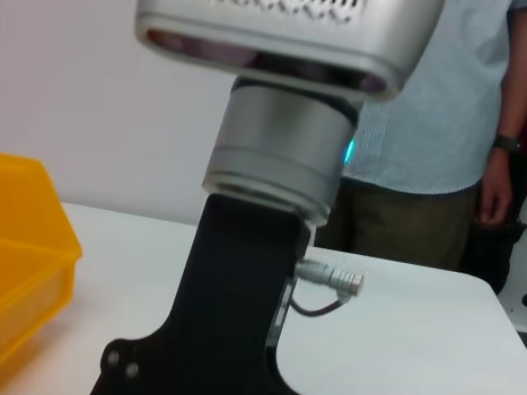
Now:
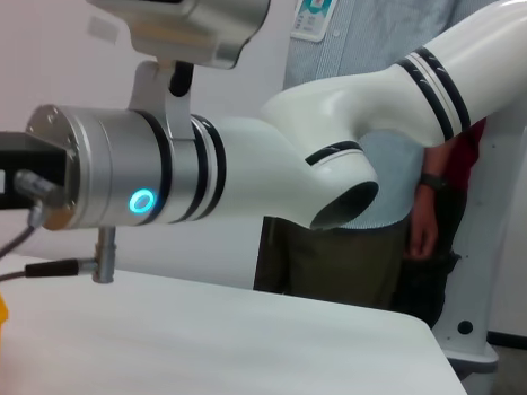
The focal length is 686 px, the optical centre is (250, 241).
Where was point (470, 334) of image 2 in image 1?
out of view
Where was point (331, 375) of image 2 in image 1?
[389, 327]
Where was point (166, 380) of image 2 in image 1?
hidden
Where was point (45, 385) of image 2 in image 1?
[114, 322]
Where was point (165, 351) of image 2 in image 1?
hidden
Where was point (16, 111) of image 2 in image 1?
[87, 66]
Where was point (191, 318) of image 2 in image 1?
hidden
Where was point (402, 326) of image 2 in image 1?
[463, 285]
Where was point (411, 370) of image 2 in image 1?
[471, 326]
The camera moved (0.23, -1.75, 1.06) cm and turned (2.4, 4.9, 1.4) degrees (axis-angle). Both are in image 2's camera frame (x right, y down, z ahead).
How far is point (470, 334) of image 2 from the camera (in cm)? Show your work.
Match in image 1: out of view, so can't triangulate
Depth ≈ 202.0 cm
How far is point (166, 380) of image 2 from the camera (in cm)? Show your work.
Match in image 1: hidden, so can't triangulate
Depth ≈ 53.7 cm
